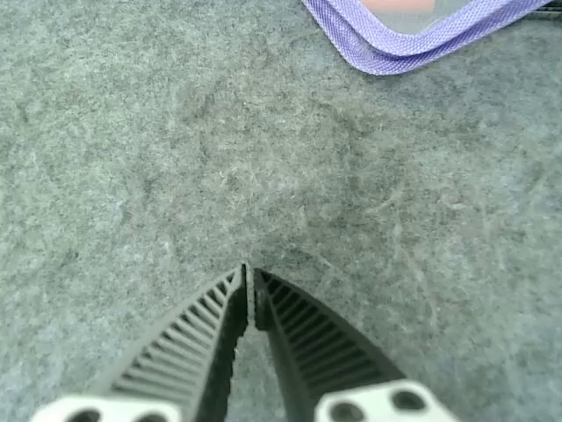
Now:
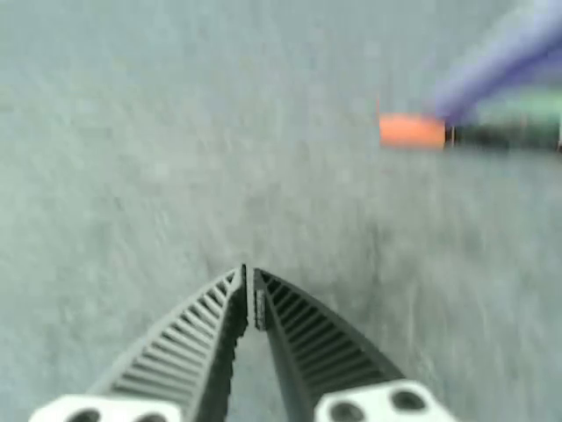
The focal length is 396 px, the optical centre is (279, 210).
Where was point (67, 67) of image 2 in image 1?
out of view
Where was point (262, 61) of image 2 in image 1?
out of view
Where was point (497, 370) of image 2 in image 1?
[494, 291]
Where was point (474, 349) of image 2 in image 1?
[468, 269]
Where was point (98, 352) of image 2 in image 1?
[21, 306]
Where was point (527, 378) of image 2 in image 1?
[528, 297]
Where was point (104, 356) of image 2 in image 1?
[28, 309]
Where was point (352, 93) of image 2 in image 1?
out of view
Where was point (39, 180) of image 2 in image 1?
out of view
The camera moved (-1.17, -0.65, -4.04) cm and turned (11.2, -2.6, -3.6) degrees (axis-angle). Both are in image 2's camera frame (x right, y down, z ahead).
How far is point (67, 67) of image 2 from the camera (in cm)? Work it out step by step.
Match in image 1: out of view, so can't triangulate
Depth ≈ 30.1 cm
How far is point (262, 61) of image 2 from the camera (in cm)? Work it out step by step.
Match in image 1: out of view, so can't triangulate
Depth ≈ 30.2 cm
